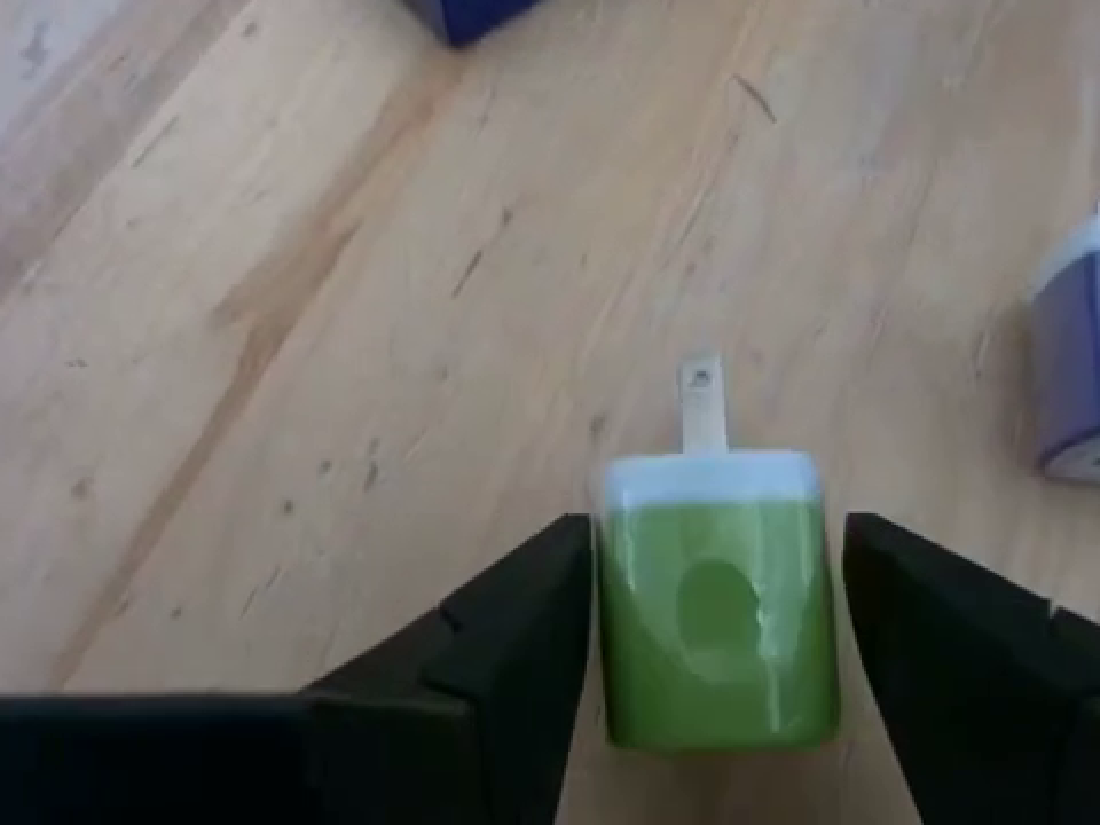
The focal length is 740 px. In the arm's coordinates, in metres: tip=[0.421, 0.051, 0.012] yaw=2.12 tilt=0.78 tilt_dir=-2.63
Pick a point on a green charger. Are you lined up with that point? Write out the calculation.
Green charger: pixel (716, 617)
Going straight down, the gripper lands at: (716, 543)
Error right in the picture ≈ -0.003 m
Error up in the picture ≈ -0.014 m
Picture right, in the arm's axes = (cos(yaw), sin(yaw)) = (cos(2.12), sin(2.12)) = (-0.522, 0.853)
Picture up, in the arm's axes = (-sin(yaw), cos(yaw)) = (-0.853, -0.522)
Move = error right * picture right + error up * picture up = -0.003 * (-0.522, 0.853) + (-0.014) * (-0.853, -0.522) = (0.014, 0.005) m
Target = tip + move = (0.421, 0.051) + (0.014, 0.005) = (0.435, 0.056) m
Distance to move = sqrt(0.014^2 + 0.005^2) = 0.015 m
Lined up (within 0.02 m)? 0.015 < 0.02, so yes
